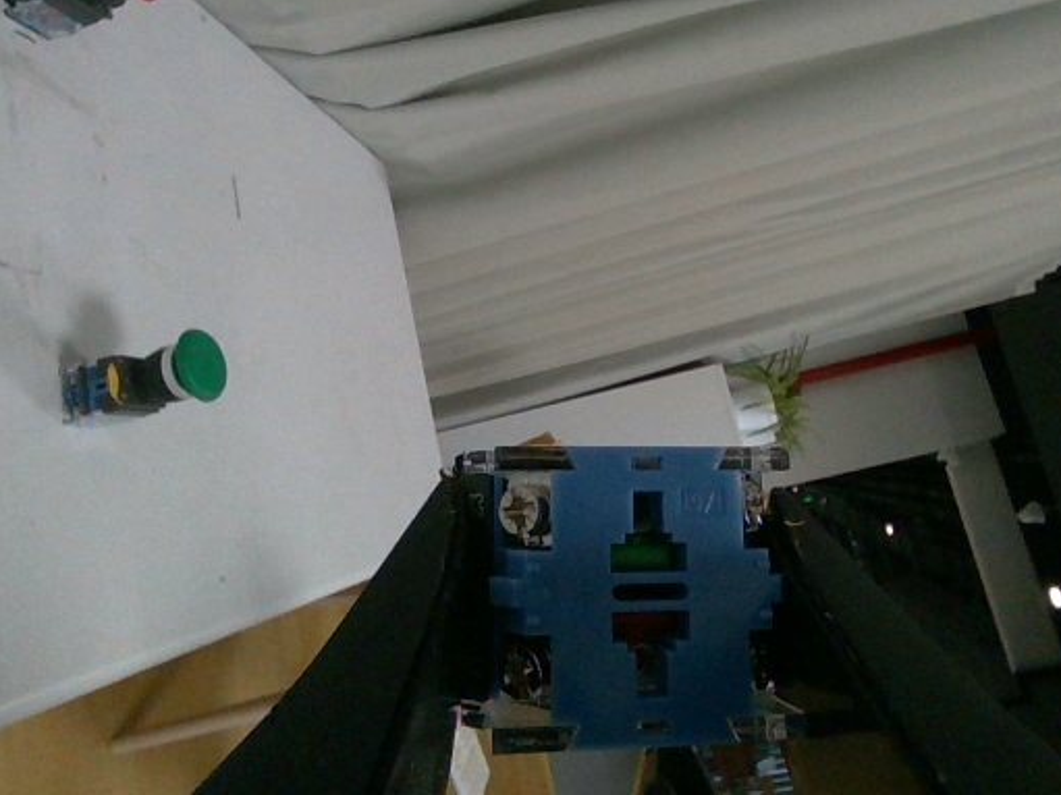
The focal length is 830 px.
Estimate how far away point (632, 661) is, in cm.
8.4
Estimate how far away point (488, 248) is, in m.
1.163
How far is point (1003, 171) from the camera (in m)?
1.341
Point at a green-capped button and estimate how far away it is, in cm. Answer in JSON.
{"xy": [198, 358], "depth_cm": 42.0}
